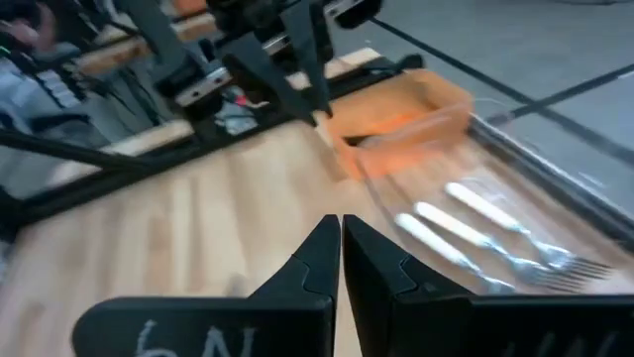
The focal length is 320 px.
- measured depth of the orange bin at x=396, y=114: 0.55 meters.
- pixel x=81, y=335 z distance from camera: 0.03 meters.
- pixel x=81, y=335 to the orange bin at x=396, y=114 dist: 0.55 meters.
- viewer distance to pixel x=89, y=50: 1.55 meters.
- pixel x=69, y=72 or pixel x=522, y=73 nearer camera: Pixel x=69, y=72.
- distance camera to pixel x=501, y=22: 2.61 meters.
